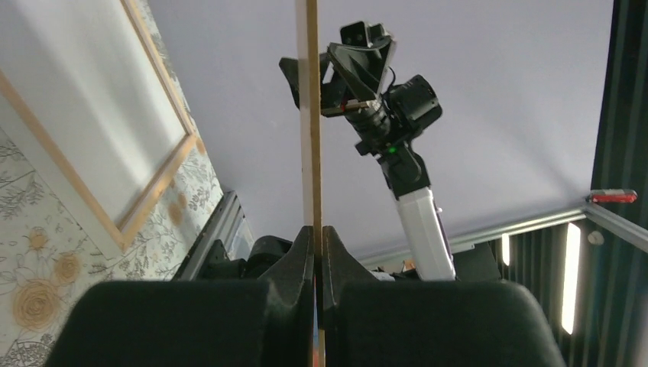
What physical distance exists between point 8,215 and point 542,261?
370.4 cm

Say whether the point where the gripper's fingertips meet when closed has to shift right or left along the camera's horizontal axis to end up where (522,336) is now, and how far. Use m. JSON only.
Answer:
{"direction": "right", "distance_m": 0.021}

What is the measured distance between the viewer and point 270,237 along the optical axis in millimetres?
584

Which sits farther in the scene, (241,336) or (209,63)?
(209,63)

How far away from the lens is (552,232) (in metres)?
2.895

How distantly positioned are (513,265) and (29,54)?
412.4 cm

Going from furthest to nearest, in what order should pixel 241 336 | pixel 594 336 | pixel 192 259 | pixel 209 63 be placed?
pixel 594 336 > pixel 209 63 > pixel 192 259 > pixel 241 336

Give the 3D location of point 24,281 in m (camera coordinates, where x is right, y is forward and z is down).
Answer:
(-0.242, 0.262, 0.076)

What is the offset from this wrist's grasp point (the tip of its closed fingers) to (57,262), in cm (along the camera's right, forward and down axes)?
(-24.1, 14.5, 5.0)

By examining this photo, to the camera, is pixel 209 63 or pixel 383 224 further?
pixel 383 224

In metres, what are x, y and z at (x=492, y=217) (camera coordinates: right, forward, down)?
(0.471, 0.922, 0.086)

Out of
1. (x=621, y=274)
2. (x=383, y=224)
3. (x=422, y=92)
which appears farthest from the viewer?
(x=621, y=274)

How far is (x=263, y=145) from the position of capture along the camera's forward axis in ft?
2.667

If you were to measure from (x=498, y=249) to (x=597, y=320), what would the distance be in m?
1.251

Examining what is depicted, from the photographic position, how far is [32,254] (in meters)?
0.273

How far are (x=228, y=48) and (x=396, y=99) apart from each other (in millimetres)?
445

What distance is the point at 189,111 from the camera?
29.41 inches

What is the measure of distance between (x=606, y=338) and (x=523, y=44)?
9.468 feet

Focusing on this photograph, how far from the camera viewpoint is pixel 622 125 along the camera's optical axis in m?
1.859

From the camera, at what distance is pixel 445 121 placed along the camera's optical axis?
805 millimetres

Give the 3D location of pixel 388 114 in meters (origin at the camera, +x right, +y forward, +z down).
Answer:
(0.089, 0.467, -0.103)

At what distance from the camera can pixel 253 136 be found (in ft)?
2.630

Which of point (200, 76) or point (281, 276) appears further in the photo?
point (200, 76)

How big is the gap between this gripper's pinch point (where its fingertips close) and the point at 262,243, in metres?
0.436

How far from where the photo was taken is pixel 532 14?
0.711m

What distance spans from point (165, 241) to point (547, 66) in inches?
34.52

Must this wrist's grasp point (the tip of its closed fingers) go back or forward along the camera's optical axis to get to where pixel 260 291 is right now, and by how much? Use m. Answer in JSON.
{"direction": "back", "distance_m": 0.114}
